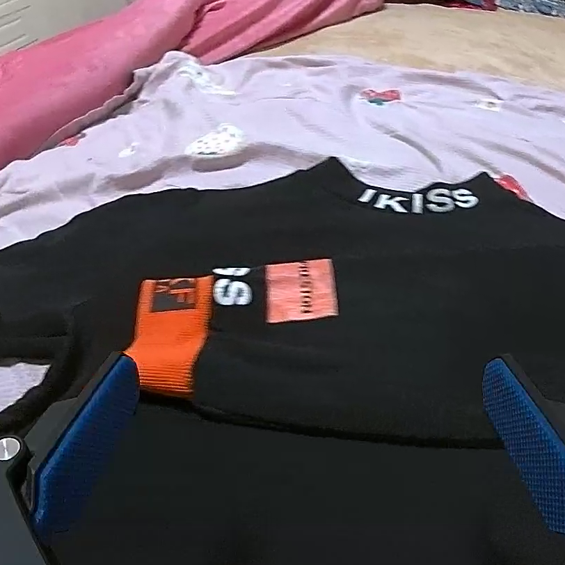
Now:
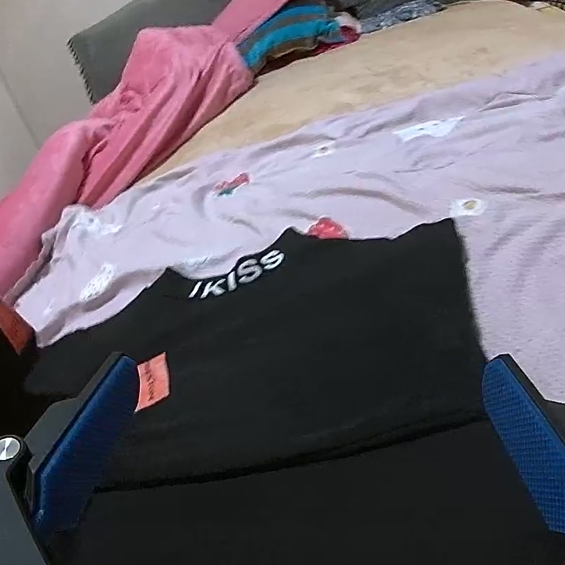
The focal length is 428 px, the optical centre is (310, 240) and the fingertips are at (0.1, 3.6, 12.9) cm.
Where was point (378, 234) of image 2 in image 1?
out of view
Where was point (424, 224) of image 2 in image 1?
out of view
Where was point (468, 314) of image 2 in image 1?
out of view
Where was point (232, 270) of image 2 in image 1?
[419, 191]
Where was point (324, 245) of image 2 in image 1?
[522, 207]
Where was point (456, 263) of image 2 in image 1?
out of view
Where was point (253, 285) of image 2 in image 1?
[441, 217]
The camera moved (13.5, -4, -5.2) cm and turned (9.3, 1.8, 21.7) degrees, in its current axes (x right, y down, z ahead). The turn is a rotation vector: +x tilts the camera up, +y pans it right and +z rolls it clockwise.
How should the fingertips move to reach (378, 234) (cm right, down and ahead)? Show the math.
In image 1: out of view, so can't triangulate
Depth by eye ≈ 38.2 cm
Right of the camera = (x - centre x) * depth / focal length = (378 - 310) * 38.2 / 428 = 6.1 cm
Down from the camera = (y - centre y) * depth / focal length = (234 - 240) * 38.2 / 428 = -0.5 cm
Offset = (right, down, depth) - fingertips = (6.1, -0.5, 38.2) - (0.1, 3.6, 12.9) = (6.0, -4.1, 25.3) cm
Between the fingers? no
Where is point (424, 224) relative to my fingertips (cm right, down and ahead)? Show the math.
In image 1: out of view, so can't triangulate
Depth by eye ≈ 34.2 cm
Right of the camera ≈ 9.3 cm
Down from the camera ≈ -1.3 cm
Offset = (right, down, depth) - fingertips = (9.3, -1.3, 34.2) - (0.1, 3.6, 12.9) = (9.2, -4.9, 21.3) cm
Between the fingers? no
